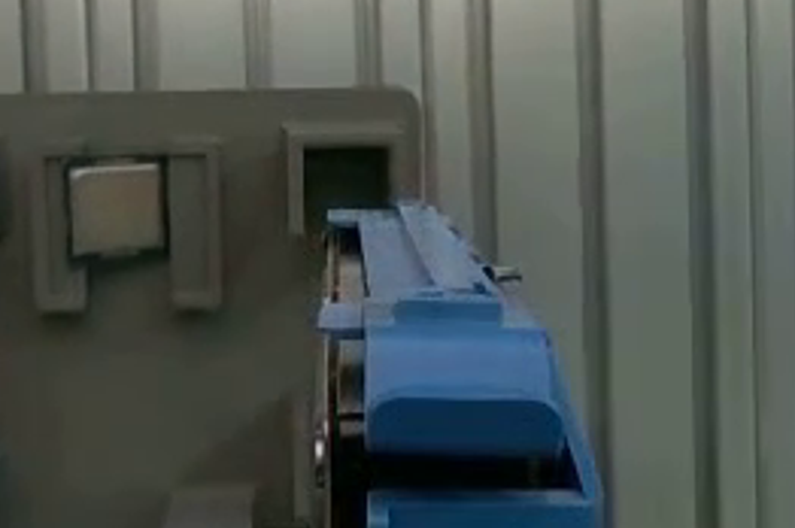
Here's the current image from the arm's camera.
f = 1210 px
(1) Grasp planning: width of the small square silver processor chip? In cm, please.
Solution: For the small square silver processor chip, the width is 3.2cm.
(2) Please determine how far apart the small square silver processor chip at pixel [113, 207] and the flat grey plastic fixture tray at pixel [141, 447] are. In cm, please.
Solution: The Euclidean distance from the small square silver processor chip to the flat grey plastic fixture tray measures 8.7cm.
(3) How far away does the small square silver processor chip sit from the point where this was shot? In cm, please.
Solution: The distance between the lens and the small square silver processor chip is 41.7cm.
